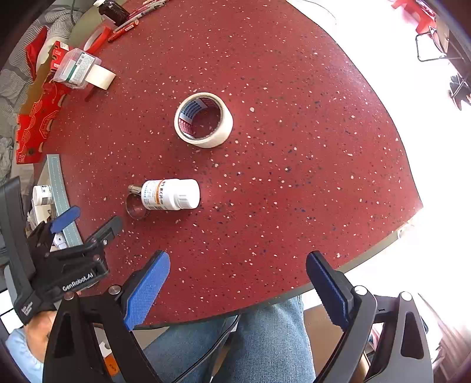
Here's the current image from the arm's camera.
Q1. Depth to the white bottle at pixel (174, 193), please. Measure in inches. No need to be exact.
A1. 7

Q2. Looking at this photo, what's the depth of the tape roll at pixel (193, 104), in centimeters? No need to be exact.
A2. 16

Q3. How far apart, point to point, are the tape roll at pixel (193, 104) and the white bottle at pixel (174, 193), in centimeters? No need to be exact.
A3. 9

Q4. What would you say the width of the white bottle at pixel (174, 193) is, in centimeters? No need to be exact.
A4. 3

